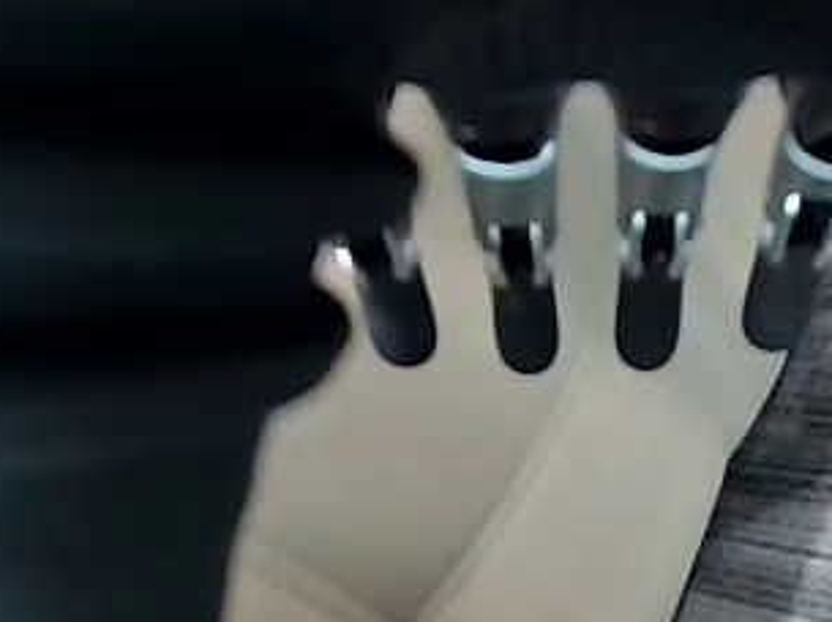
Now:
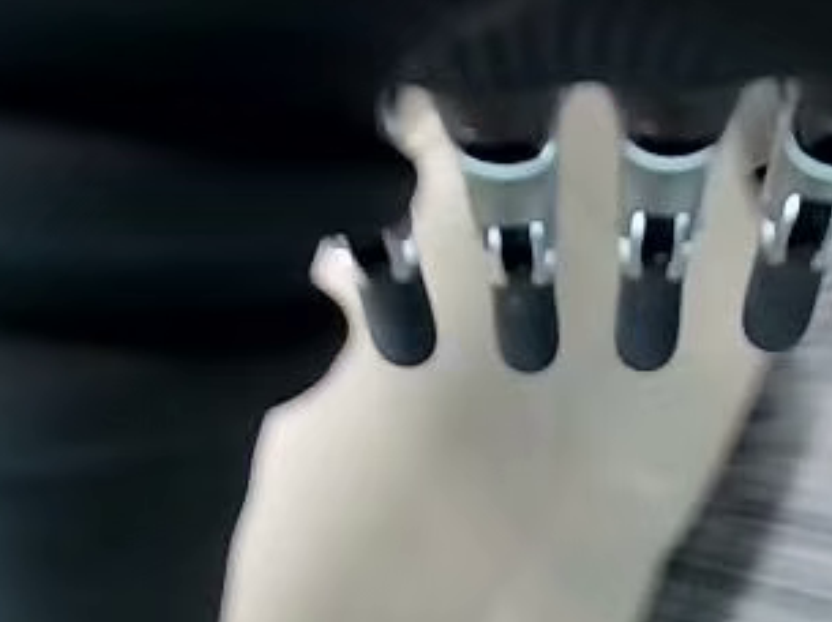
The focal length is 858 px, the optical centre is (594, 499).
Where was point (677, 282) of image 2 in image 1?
on the gripper
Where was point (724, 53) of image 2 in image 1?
on the gripper
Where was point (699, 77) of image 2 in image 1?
on the gripper
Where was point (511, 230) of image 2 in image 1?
on the gripper
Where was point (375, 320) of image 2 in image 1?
on the gripper
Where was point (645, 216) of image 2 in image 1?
on the gripper
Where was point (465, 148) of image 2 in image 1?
on the gripper
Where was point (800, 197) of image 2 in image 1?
on the gripper
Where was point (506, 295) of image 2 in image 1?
on the gripper
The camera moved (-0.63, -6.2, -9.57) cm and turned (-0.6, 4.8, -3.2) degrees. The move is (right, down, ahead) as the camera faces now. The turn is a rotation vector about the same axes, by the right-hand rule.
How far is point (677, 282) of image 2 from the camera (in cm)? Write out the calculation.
Same point in image 1: it moves with the camera, so can't triangulate
Depth by eye ≈ 17.4 cm
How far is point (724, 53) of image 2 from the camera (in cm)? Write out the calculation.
Same point in image 1: it moves with the camera, so can't triangulate
Depth by eye ≈ 7.5 cm
